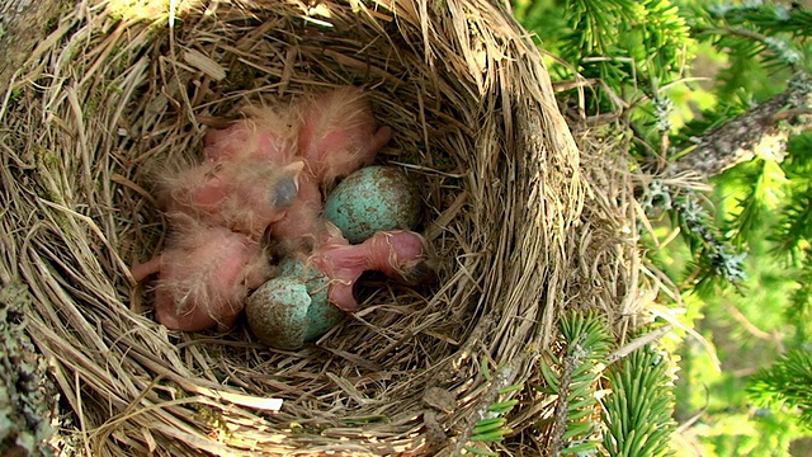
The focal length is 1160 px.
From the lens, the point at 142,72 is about 13.4 inches away.
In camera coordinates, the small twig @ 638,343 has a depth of 11.6 inches.
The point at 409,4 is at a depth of 12.8 inches.
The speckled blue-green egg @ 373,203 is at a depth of 13.5 inches.
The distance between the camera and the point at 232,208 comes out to 13.4 inches.
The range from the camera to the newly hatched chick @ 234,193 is 13.4 inches.
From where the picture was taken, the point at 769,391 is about 12.7 inches away.
